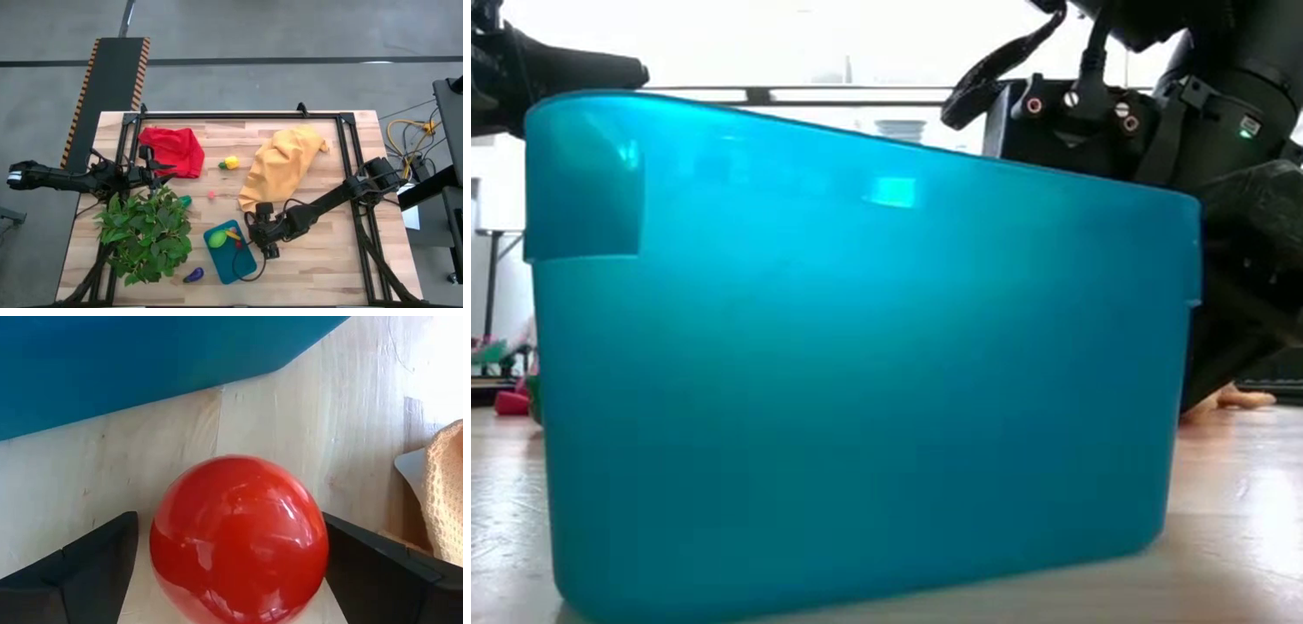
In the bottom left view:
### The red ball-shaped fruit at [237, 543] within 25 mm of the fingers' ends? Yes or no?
No

